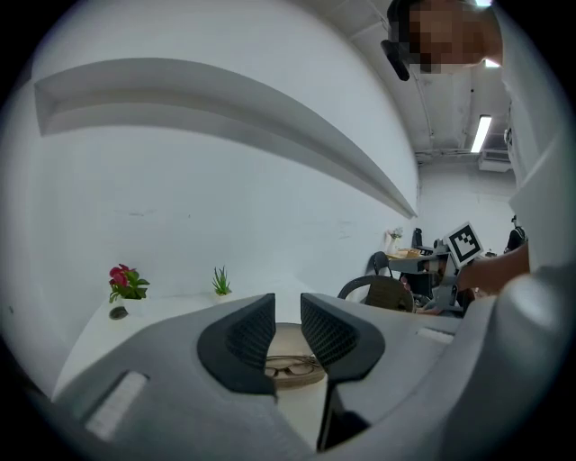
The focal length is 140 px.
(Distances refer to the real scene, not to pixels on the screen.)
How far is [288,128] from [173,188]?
1.793 feet

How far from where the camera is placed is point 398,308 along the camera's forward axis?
78.7 cm

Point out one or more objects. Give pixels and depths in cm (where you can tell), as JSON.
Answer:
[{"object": "glasses", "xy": [290, 366]}, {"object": "case", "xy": [290, 341], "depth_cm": 27.5}]

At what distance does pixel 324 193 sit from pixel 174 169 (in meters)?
0.703

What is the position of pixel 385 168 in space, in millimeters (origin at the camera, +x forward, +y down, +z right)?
(920, -491, 803)

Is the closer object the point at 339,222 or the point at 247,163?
the point at 247,163

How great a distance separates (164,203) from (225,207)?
0.675 feet

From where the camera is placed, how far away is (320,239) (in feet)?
2.542

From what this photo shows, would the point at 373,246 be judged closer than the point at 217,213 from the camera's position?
No

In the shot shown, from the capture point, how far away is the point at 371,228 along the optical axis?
1.215 meters

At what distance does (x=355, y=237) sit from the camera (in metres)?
1.026

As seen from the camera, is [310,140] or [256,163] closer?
[256,163]

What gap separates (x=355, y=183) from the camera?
3.115 ft

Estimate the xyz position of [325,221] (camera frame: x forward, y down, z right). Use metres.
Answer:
(0.778, -0.044, 0.221)

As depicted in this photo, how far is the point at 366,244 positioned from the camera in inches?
46.91

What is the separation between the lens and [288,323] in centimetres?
29.7

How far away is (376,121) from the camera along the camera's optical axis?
804mm

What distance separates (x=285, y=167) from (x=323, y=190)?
0.273 m
